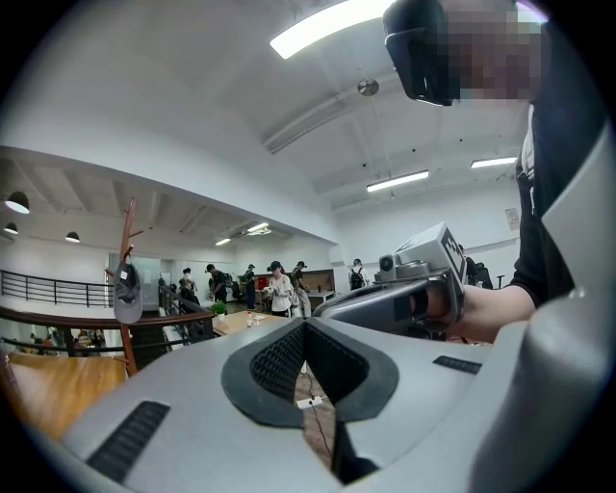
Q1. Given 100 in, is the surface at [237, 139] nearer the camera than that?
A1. Yes

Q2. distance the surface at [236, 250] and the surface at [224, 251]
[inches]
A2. Approximately 21.0 in

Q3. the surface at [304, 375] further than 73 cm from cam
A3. Yes

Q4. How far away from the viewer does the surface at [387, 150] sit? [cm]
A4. Approximately 228.8 cm

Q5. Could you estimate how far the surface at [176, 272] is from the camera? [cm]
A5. Approximately 476.4 cm

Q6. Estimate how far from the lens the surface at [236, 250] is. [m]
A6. Approximately 6.423 m

